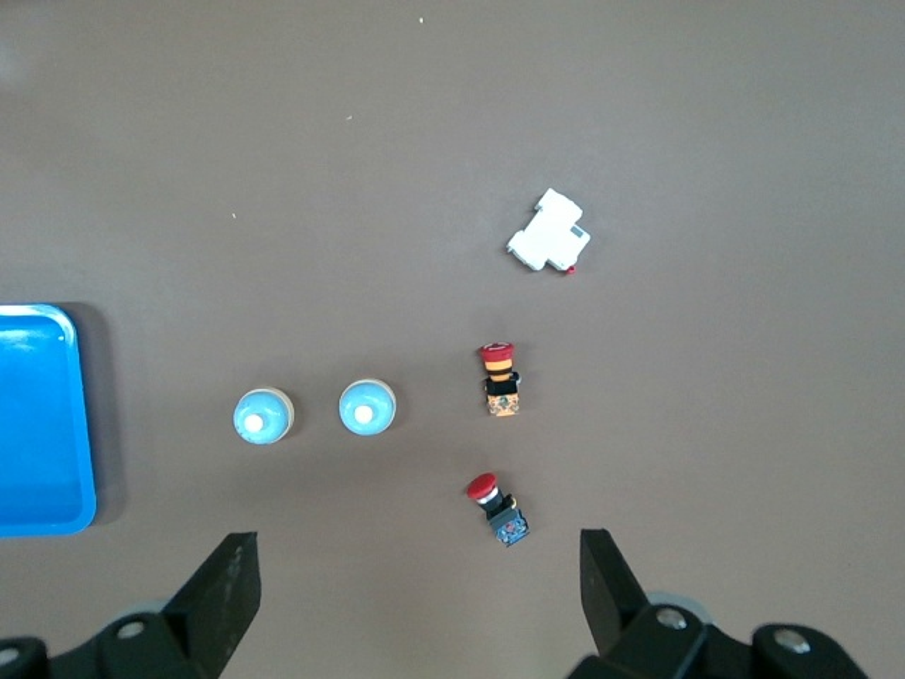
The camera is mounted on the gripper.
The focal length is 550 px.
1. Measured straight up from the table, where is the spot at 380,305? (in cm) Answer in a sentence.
Its height is 0.0 cm.
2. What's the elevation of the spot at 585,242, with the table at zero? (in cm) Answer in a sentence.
It's 3.3 cm up.
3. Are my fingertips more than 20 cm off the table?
yes
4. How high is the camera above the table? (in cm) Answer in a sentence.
The camera is at 61.5 cm.
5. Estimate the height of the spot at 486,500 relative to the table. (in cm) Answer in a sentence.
Its height is 2.9 cm.
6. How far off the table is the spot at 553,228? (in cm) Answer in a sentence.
It's 3.3 cm up.
